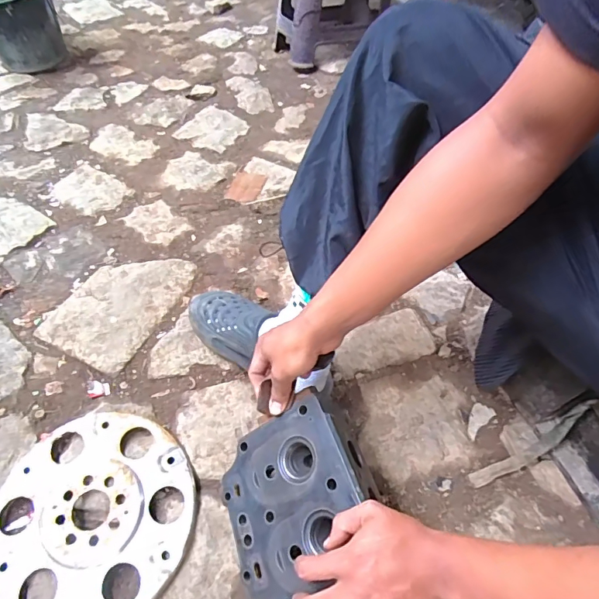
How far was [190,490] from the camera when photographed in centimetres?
59.2

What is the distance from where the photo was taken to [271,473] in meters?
0.521

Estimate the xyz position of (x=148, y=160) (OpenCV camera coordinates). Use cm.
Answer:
(-38.5, -35.4, 108.6)

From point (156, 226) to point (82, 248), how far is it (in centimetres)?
15.8

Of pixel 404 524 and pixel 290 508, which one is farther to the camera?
pixel 290 508

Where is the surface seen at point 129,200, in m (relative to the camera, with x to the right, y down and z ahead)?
(-0.391, -0.228, 0.980)

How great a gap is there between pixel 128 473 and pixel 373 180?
496mm

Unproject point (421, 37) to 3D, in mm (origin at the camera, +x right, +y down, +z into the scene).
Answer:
(115, -250, 431)

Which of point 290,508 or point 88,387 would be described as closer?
point 290,508

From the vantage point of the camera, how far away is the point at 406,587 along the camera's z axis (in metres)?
0.384

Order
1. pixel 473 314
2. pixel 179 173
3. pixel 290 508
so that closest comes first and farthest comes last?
pixel 290 508
pixel 473 314
pixel 179 173

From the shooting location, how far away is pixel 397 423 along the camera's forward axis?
0.696m

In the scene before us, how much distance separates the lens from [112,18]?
5.146ft

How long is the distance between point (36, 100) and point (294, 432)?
4.045 feet

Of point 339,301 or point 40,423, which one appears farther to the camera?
point 40,423

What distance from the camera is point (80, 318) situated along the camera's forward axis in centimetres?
74.2

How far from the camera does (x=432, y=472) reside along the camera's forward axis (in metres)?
0.659

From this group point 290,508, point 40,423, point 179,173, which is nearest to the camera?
point 290,508

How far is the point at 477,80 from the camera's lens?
1.403 feet

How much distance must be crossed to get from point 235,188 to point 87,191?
342 millimetres

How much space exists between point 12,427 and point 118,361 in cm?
17.9

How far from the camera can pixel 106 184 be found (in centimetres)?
99.2

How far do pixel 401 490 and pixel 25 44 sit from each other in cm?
146.6
